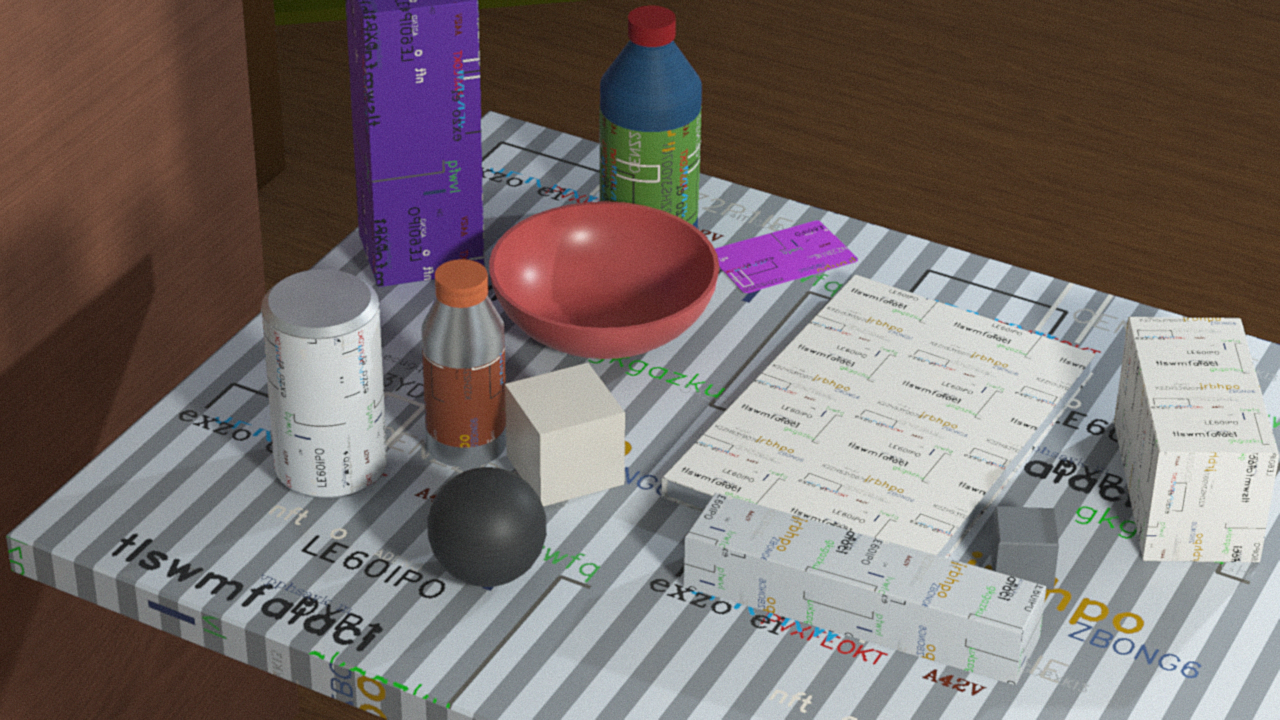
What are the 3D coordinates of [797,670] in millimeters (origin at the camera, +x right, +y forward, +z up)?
(85, 1546, -168)

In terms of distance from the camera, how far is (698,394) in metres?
1.747

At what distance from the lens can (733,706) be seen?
152.2 cm

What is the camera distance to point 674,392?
174.9cm

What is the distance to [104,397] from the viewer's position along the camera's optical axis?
6.834 ft

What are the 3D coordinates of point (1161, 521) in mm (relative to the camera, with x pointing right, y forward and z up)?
(293, 1606, -91)

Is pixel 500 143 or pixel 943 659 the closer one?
pixel 943 659

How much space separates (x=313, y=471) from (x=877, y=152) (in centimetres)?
171.8

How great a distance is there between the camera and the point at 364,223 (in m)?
1.851

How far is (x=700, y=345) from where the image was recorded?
178.9cm

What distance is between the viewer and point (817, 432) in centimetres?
169.2

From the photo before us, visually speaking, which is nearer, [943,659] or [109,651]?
[943,659]

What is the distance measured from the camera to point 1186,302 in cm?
303.5

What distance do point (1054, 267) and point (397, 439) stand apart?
1.508 meters

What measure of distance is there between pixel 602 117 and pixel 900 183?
1.425 metres

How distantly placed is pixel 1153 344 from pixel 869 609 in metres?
0.251

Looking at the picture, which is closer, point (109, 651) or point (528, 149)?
point (528, 149)
